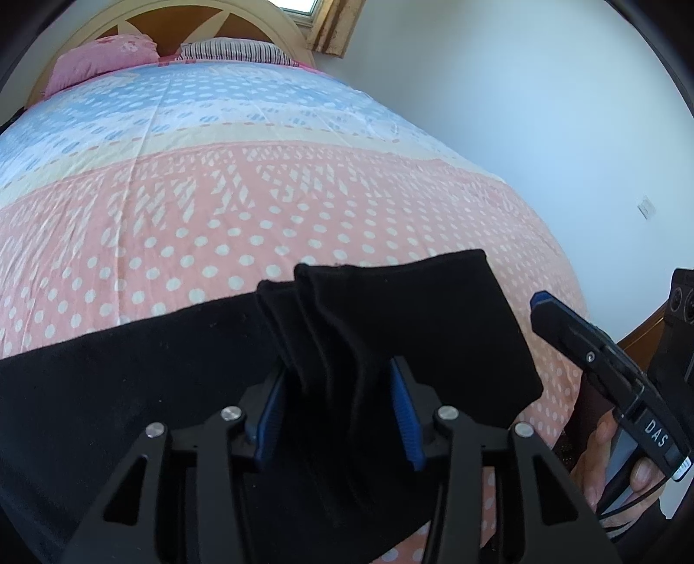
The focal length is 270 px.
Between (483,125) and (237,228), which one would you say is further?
(483,125)

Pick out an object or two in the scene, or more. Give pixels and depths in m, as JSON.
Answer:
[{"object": "wall", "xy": [521, 109], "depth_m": 0.888}]

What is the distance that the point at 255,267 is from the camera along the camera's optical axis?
158 millimetres

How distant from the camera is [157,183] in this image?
0.613ft

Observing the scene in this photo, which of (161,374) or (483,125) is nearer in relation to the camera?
(161,374)

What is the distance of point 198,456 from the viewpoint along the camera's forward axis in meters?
0.06

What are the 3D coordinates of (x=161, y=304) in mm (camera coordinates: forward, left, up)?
(127, 101, -5)

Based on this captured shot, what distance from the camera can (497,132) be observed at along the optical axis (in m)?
1.06

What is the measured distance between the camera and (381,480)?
0.10m

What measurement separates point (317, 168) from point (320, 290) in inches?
8.00

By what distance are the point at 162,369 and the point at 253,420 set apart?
61 millimetres

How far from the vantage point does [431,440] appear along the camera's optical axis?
0.223 ft

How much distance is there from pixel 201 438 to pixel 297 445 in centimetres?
4.7

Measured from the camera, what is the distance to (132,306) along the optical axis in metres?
0.12

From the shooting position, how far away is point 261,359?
117mm

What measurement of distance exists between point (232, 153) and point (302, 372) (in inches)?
10.21

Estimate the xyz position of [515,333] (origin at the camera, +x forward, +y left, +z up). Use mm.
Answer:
(160, -128, -27)
